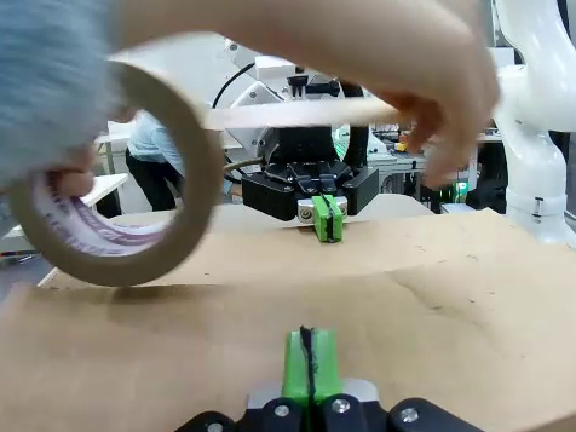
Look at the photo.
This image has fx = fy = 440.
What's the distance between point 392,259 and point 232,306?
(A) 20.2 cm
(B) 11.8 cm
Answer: (B) 11.8 cm
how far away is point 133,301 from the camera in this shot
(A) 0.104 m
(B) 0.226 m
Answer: (B) 0.226 m
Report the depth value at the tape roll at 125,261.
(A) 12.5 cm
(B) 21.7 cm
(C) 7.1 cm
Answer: (B) 21.7 cm
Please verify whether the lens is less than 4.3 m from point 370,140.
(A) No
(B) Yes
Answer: (B) Yes
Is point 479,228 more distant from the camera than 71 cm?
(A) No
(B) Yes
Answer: (A) No
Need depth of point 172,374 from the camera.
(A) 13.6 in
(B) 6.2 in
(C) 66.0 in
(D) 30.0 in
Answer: (B) 6.2 in
